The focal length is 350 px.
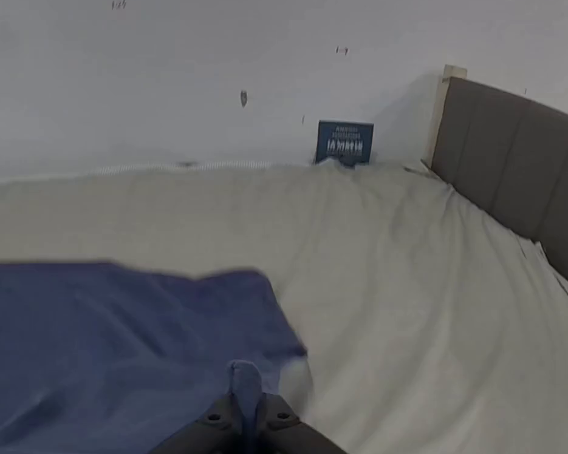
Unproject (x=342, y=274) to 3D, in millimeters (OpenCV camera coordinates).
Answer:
(88, 70, 509)

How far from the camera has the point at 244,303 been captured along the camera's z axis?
16.71 inches

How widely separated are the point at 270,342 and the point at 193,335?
0.089m

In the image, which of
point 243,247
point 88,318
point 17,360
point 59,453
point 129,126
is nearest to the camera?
point 59,453

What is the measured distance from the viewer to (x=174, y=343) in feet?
1.169

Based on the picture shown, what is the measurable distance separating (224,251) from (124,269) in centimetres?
15.7

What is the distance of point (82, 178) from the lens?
75.1 centimetres

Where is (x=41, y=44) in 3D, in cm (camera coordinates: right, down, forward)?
(-67.6, -54.5, 73.9)

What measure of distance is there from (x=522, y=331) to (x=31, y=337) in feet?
2.184

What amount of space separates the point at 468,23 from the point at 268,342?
3.761 ft

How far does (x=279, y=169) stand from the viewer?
875mm

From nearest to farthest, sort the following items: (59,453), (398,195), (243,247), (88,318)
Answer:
(59,453) < (88,318) < (243,247) < (398,195)

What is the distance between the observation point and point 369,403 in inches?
12.67

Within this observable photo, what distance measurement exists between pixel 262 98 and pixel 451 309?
2.490 ft

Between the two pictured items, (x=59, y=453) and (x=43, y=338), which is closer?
(x=59, y=453)

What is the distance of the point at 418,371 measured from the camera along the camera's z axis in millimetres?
362

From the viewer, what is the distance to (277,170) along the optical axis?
87.4 cm

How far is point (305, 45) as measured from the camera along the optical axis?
897mm

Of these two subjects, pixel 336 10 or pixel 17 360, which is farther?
pixel 336 10

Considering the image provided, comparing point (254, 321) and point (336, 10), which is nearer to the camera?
point (254, 321)

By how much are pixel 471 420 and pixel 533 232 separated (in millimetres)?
470

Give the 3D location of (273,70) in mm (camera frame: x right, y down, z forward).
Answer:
(-23, -444, 920)

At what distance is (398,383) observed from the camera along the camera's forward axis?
346mm
